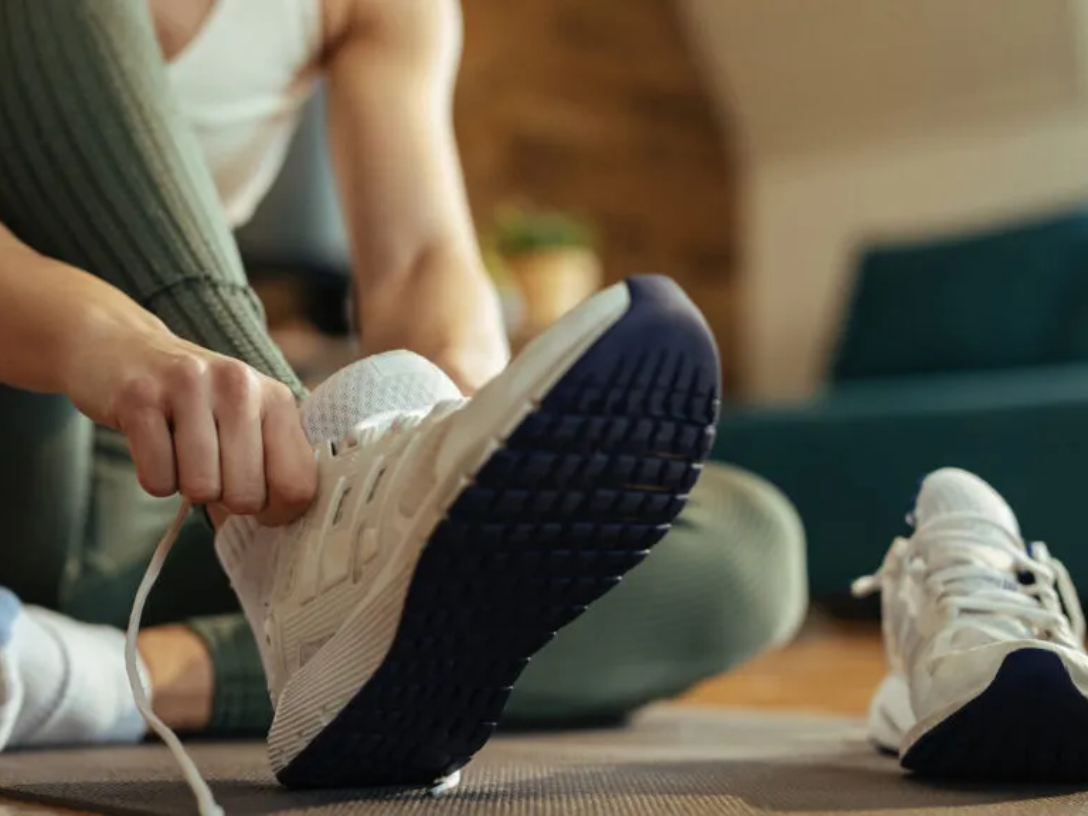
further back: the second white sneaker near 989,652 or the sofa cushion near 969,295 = sofa cushion
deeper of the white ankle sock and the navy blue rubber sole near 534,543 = white ankle sock
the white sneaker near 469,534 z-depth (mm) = 949
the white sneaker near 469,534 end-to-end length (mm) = 247
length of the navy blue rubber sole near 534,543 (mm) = 238
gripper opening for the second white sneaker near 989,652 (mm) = 109
